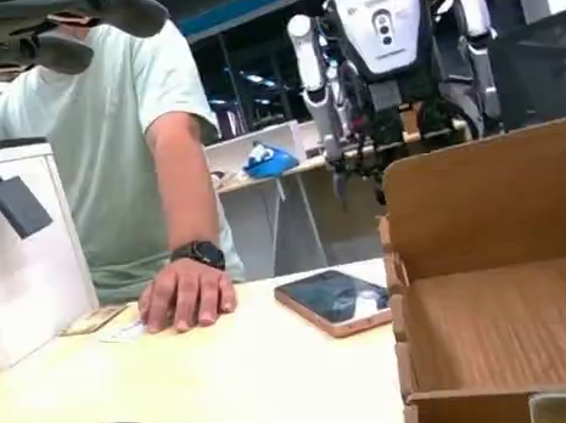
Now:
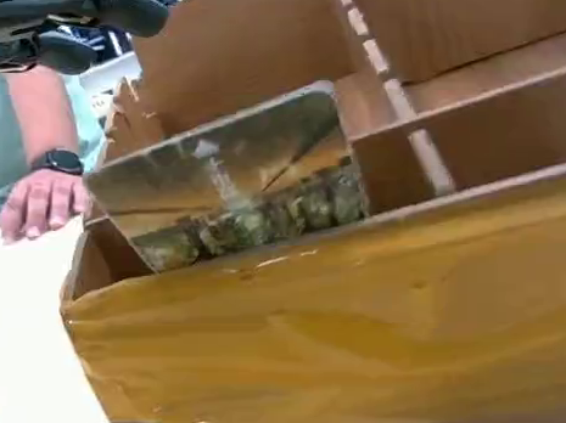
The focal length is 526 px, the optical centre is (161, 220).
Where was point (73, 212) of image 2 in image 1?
[220, 310]
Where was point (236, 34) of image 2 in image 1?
[506, 187]
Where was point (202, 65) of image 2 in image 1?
[460, 213]
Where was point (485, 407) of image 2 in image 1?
out of view
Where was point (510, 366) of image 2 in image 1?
out of view
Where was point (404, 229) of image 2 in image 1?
out of view
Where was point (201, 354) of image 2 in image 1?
out of view
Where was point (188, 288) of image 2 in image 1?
out of view
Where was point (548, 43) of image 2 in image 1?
out of view
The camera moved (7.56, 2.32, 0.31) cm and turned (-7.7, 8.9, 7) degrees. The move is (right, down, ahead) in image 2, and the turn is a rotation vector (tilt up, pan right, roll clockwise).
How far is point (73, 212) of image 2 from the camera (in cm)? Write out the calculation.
Same point in image 1: (220, 310)
Lens distortion: small
Corrected for the turn = (220, 310) rotated by (7.7, -8.9, -7) degrees = (144, 235)
Shift in x = 144 - 73 = 71 px
Pixels from centre = 144 - 161 = -17 px
Depth = (focal length · move right - pixels from centre · move ahead) / shift = (526 · 7.56 - (-17) · 0.31) / 71 = (3976.56 - (-5.27)) / 71 = 3981.83 / 71 = 56.1 cm
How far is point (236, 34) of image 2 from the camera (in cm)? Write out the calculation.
Same point in image 1: (506, 187)
Lens distortion: small
Corrected for the turn = (506, 187) rotated by (7.7, -8.9, -7) degrees = (395, 86)
Shift in x = 395 - 236 = 159 px
Pixels from centre = 395 - 161 = 234 px
Depth = (focal length · move right - pixels from centre · move ahead) / shift = (526 · 7.56 - 234 · 0.31) / 159 = (3976.56 - 72.54) / 159 = 3904.02 / 159 = 24.6 cm
